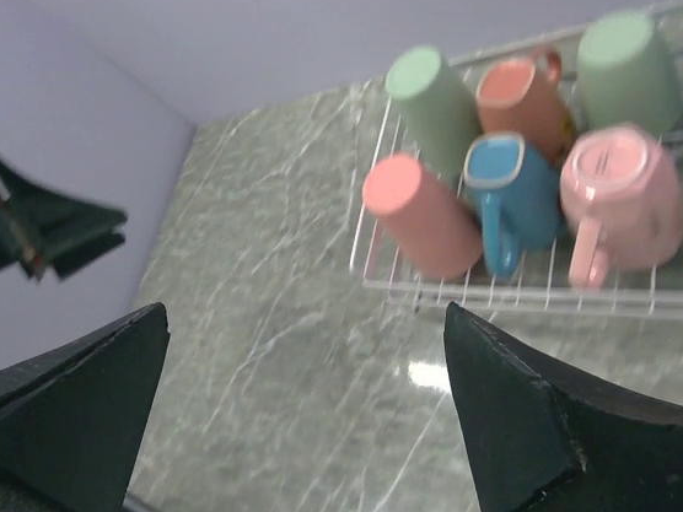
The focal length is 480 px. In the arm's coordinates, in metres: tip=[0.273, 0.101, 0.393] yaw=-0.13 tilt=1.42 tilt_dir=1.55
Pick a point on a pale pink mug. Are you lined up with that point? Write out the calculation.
Pale pink mug: pixel (620, 190)
Where the gripper would land if it went straight down: (578, 449)
Gap right in the picture ≈ 0.093 m
Gap up in the picture ≈ 0.141 m
Picture right, in the arm's axes = (cos(yaw), sin(yaw)) = (cos(-0.13), sin(-0.13)) = (0.992, -0.130)
Picture up, in the arm's axes = (-sin(yaw), cos(yaw)) = (0.130, 0.992)
Move = gap right · picture right + gap up · picture up = 0.093 · (0.992, -0.130) + 0.141 · (0.130, 0.992) = (0.111, 0.128) m
New position = tip + move = (0.273, 0.101) + (0.111, 0.128) = (0.384, 0.229) m
Distance to move = √(0.111² + 0.128²) = 0.169 m
Lined up (within 0.02 m)? 0.169 ≥ 0.02, so no
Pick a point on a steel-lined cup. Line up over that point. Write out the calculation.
Steel-lined cup: pixel (431, 226)
Where the gripper would land if it went straight down: (578, 449)
Gap right in the picture ≈ -0.053 m
Gap up in the picture ≈ 0.180 m
Picture right, in the arm's axes = (cos(yaw), sin(yaw)) = (cos(-0.13), sin(-0.13)) = (0.992, -0.130)
Picture up, in the arm's axes = (-sin(yaw), cos(yaw)) = (0.130, 0.992)
Move = gap right · picture right + gap up · picture up = -0.053 · (0.992, -0.130) + 0.180 · (0.130, 0.992) = (-0.029, 0.185) m
New position = tip + move = (0.273, 0.101) + (-0.029, 0.185) = (0.244, 0.286) m
Distance to move = √((-0.029)² + 0.185²) = 0.187 m
Lined up to begin with (within 0.02 m)? 0.187 ≥ 0.02, so no
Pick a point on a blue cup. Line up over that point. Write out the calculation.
Blue cup: pixel (511, 183)
Where the gripper would land if it went straight down: (578, 449)
Gap right in the picture ≈ 0.024 m, ignoring height (the point only appears left of the landing spot because of the viewpoint)
Gap up in the picture ≈ 0.186 m
Picture right, in the arm's axes = (cos(yaw), sin(yaw)) = (cos(-0.13), sin(-0.13)) = (0.992, -0.130)
Picture up, in the arm's axes = (-sin(yaw), cos(yaw)) = (0.130, 0.992)
Move = gap right · picture right + gap up · picture up = 0.024 · (0.992, -0.130) + 0.186 · (0.130, 0.992) = (0.048, 0.181) m
New position = tip + move = (0.273, 0.101) + (0.048, 0.181) = (0.321, 0.282) m
Distance to move = √(0.048² + 0.181²) = 0.187 m
Lined up to begin with (within 0.02 m)? 0.187 ≥ 0.02, so no
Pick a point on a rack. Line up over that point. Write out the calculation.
Rack: pixel (667, 291)
Where the gripper would land if it went straight down: (578, 449)
Gap right in the picture ≈ 0.103 m
Gap up in the picture ≈ 0.123 m
Picture right, in the arm's axes = (cos(yaw), sin(yaw)) = (cos(-0.13), sin(-0.13)) = (0.992, -0.130)
Picture up, in the arm's axes = (-sin(yaw), cos(yaw)) = (0.130, 0.992)
Move = gap right · picture right + gap up · picture up = 0.103 · (0.992, -0.130) + 0.123 · (0.130, 0.992) = (0.118, 0.109) m
New position = tip + move = (0.273, 0.101) + (0.118, 0.109) = (0.391, 0.210) m
Distance to move = √(0.118² + 0.109²) = 0.161 m
Lined up to begin with (within 0.02 m)? 0.161 ≥ 0.02, so no
